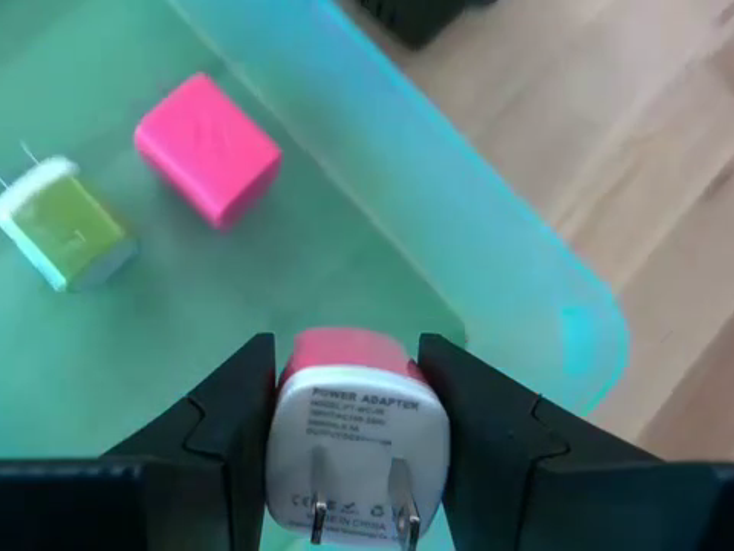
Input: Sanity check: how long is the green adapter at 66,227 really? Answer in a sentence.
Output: At full length, the green adapter at 66,227 measures close to 43 mm.
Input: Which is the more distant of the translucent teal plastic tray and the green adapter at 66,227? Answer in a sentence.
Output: Of the translucent teal plastic tray and the green adapter at 66,227, the more distant from the viewpoint is the translucent teal plastic tray.
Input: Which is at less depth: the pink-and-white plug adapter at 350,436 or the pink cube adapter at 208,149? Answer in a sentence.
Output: Comparing the pink-and-white plug adapter at 350,436 and the pink cube adapter at 208,149, the smaller distance from the camera belongs to the pink-and-white plug adapter.
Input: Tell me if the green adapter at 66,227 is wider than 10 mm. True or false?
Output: true
